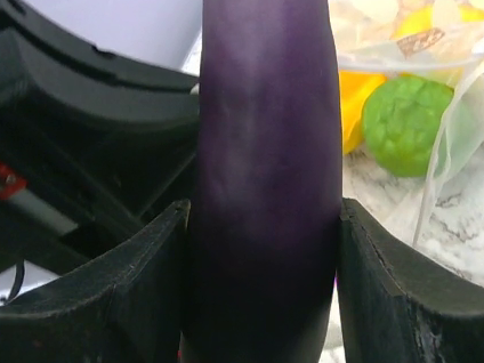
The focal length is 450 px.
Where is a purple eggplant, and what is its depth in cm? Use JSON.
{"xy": [267, 198], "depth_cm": 10.8}
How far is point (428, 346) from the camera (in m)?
0.064
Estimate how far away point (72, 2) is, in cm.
55.3
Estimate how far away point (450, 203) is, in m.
0.338
